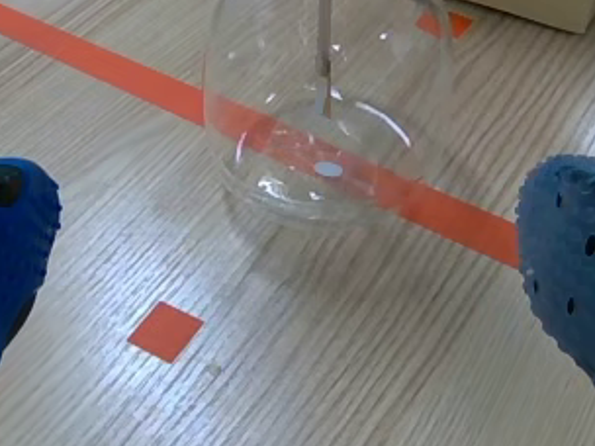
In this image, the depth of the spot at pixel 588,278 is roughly 10.9 centimeters.
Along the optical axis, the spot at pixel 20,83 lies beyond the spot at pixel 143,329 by 9.4 centimeters.
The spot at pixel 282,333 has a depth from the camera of 27.5 centimeters.
